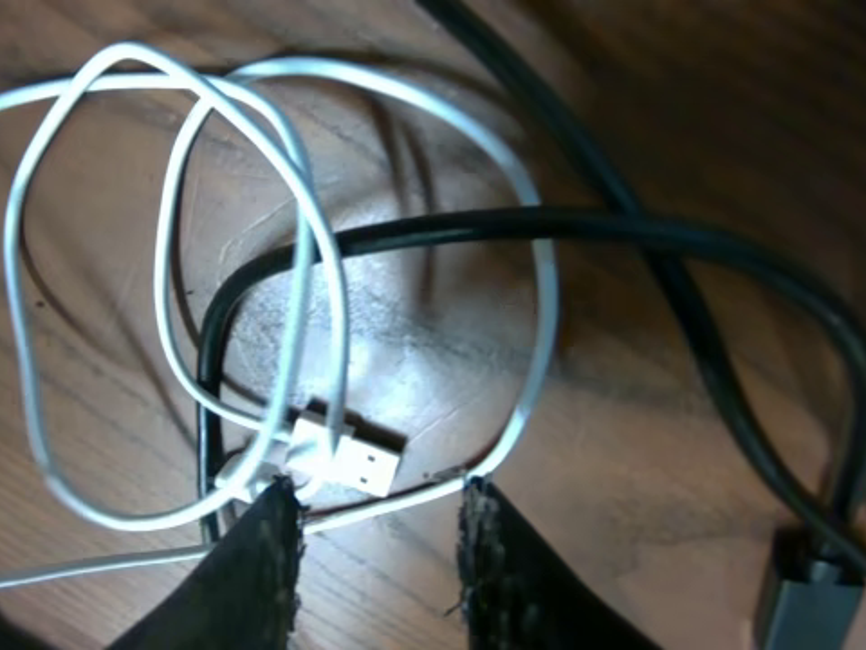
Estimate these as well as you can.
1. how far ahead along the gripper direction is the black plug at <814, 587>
1.2 cm
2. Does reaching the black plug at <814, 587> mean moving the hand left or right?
right
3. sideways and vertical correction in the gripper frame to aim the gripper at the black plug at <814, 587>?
right 8.9 cm, down 2.5 cm
